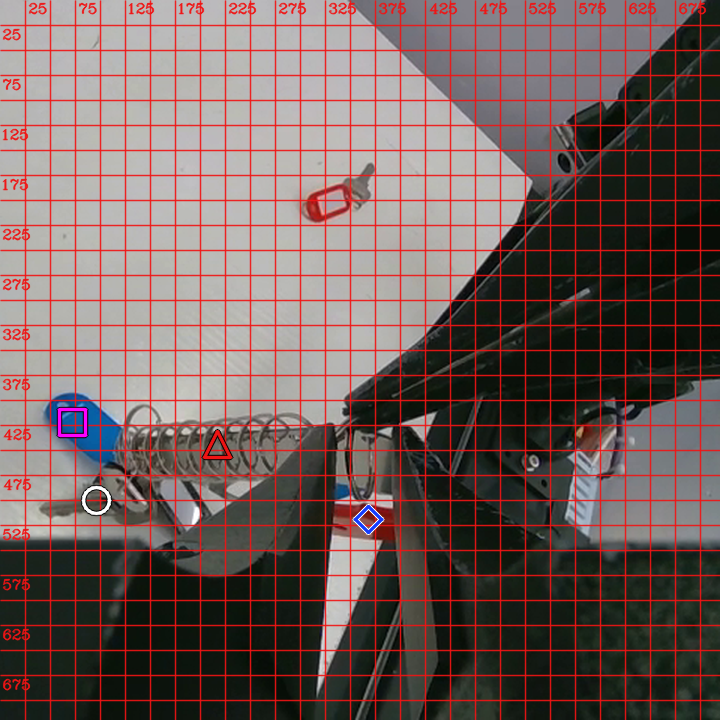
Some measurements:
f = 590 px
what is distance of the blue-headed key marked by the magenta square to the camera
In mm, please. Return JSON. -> {"value_mm": 289}
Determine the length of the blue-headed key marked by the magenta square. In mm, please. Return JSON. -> {"value_mm": 42}
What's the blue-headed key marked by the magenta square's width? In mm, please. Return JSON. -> {"value_mm": 22}
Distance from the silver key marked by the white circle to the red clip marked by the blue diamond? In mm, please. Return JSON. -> {"value_mm": 139}
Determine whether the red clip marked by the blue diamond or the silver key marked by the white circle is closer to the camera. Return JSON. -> {"value": "red clip"}
